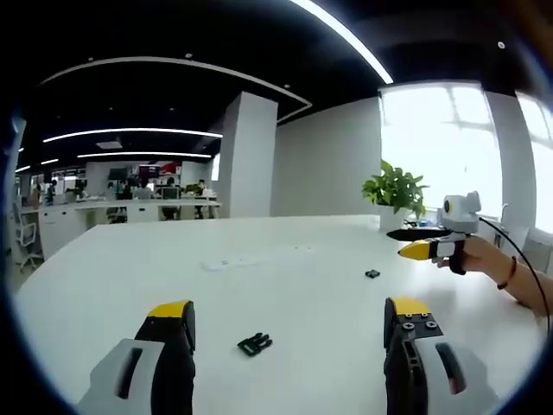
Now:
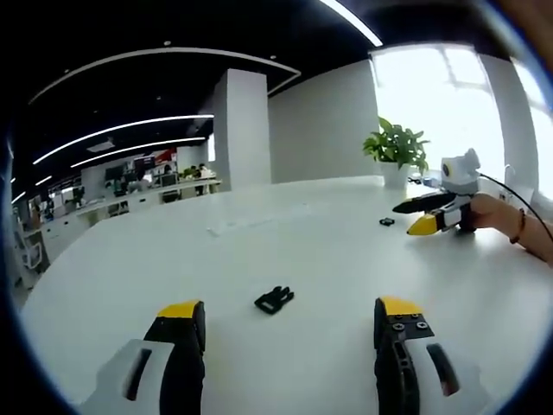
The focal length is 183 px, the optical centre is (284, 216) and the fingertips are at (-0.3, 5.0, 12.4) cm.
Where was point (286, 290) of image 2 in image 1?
[265, 337]
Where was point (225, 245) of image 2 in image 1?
[217, 281]
